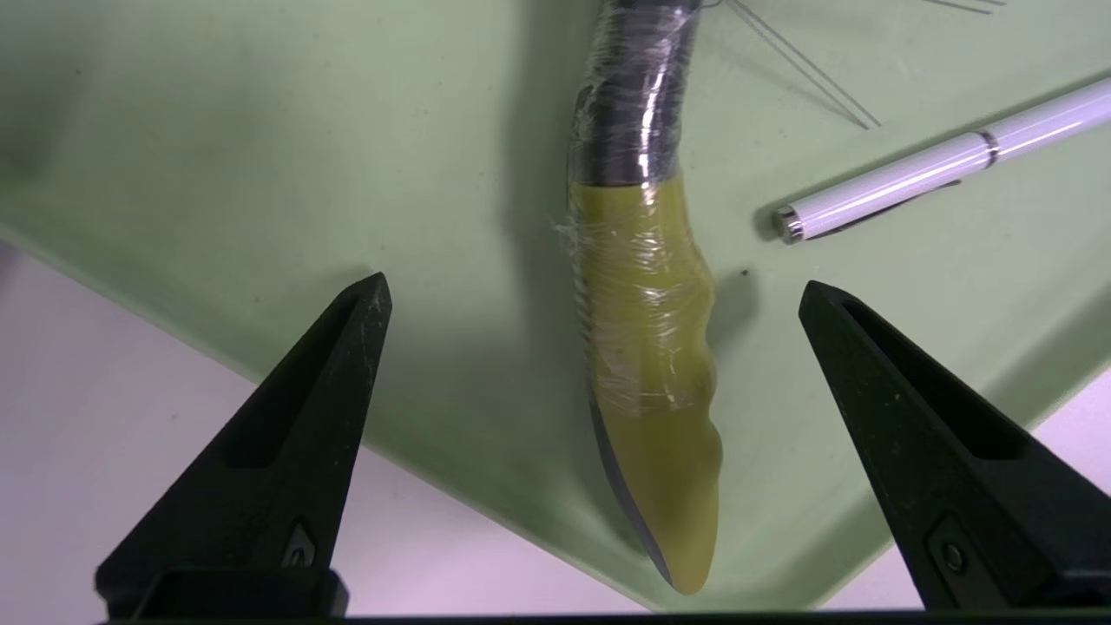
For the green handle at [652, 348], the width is 26 mm.
